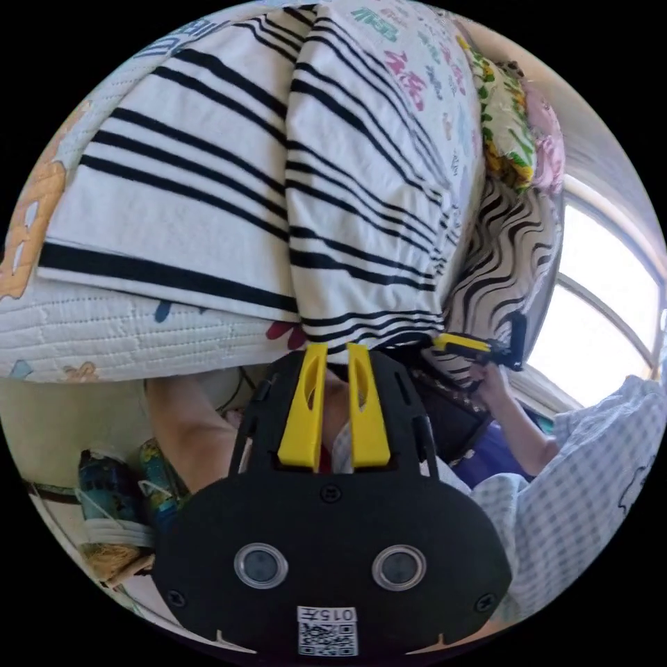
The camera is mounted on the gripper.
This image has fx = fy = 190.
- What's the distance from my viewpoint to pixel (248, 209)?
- 11.5 centimeters
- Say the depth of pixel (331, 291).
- 18.5 centimeters
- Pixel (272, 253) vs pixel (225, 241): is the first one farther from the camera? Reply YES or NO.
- YES
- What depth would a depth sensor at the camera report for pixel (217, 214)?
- 10.1 centimeters
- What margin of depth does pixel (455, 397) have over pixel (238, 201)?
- 50.9 centimeters
